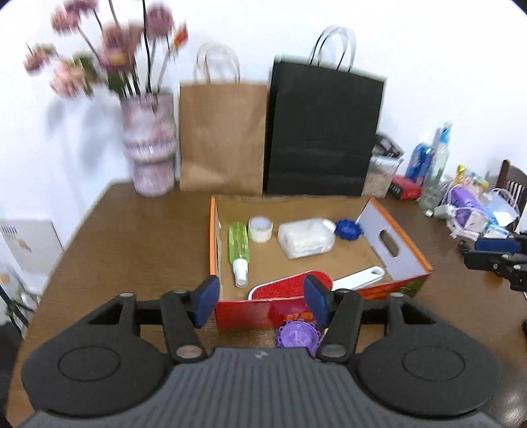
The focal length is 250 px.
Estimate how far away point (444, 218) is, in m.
0.574
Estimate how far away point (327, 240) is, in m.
0.422
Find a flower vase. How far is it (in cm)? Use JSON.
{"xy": [150, 145], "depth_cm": 47.2}
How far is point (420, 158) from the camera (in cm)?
65.4
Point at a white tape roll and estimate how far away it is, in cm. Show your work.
Location: (260, 229)
Opposite edges: (248, 229), (272, 230)
Size in pixels = √((272 - 248)² + (230 - 229)²) = 24 px
Real size ≈ 4.3 cm
Distance from the camera = focal length · real size / size in pixels = 250 · 4.3 / 24 = 44.8 cm
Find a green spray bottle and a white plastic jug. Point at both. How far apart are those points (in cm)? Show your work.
Green spray bottle: at (239, 245), depth ≈ 40.1 cm
White plastic jug: at (306, 239), depth ≈ 41.3 cm
Gap in the image plane ≈ 11.4 cm
Depth gap = 41.3 - 40.1 = 1.2 cm
Straight-line distance = √(gap in the image plane² + depth gap²) = √(11.4² + 1.2²) = 11.5 cm
